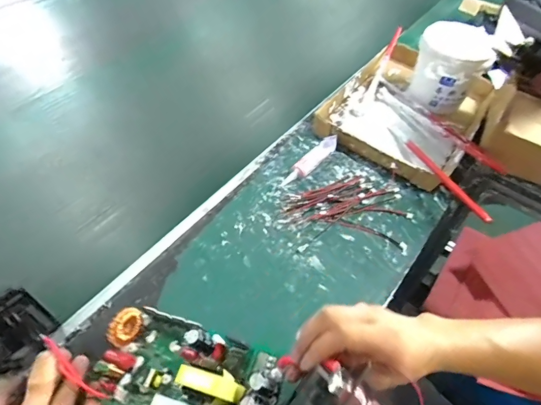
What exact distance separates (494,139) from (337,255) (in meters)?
0.310

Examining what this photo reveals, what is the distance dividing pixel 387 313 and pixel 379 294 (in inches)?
5.86

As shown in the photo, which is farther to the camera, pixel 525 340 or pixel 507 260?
pixel 507 260

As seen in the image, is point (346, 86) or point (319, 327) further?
point (346, 86)

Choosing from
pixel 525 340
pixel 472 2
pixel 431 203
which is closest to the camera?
pixel 525 340

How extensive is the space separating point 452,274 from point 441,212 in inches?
21.11

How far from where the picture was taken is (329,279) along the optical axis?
0.484m

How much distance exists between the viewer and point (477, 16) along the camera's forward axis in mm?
913

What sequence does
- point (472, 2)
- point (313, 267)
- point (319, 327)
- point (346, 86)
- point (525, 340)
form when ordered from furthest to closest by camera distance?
point (472, 2)
point (346, 86)
point (313, 267)
point (525, 340)
point (319, 327)

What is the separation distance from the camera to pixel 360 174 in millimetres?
586

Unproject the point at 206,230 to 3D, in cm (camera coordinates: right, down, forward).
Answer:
(-8.9, 3.9, 52.5)

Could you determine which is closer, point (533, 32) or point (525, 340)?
point (525, 340)

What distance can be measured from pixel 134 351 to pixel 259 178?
297 millimetres

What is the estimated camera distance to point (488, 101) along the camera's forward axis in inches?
26.49

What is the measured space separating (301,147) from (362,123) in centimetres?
13.0

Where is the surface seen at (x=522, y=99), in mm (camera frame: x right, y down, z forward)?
(330, -136, 475)

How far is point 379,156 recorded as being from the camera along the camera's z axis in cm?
58.5

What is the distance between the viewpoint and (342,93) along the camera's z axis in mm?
691

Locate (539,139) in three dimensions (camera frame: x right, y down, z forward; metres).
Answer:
(0.346, -0.080, 0.465)

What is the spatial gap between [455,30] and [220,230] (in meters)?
0.583

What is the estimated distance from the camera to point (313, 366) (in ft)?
0.963

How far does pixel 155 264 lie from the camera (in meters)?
0.496

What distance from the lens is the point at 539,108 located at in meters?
0.476
